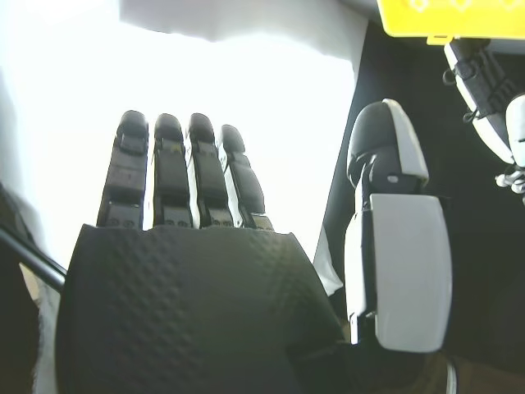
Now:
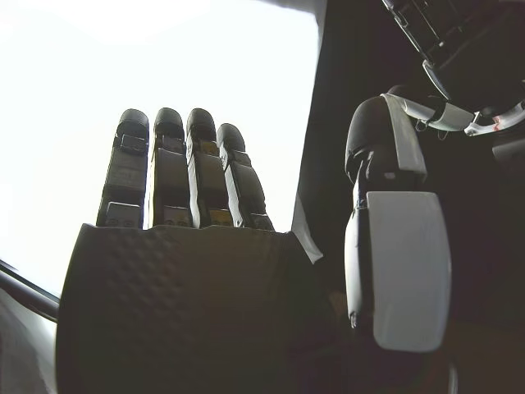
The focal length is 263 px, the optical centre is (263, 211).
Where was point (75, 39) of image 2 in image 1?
[148, 74]
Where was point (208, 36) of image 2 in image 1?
[258, 76]
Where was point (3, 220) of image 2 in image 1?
[66, 227]
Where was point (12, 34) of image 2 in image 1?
[98, 67]
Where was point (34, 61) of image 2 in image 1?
[112, 91]
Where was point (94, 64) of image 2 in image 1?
[161, 95]
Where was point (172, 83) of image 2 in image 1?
[223, 115]
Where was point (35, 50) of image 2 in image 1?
[114, 81]
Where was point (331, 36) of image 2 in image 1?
[364, 79]
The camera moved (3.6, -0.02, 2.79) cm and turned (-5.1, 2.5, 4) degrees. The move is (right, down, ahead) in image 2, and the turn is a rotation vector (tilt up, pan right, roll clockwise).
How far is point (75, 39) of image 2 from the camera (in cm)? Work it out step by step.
Match in image 1: (148, 74)
Lens distortion: too large to triangulate
Depth by eye: about 27.5 cm
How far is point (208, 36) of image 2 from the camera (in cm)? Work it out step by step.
Match in image 1: (258, 76)
Lens distortion: too large to triangulate
Depth by eye: about 36.4 cm
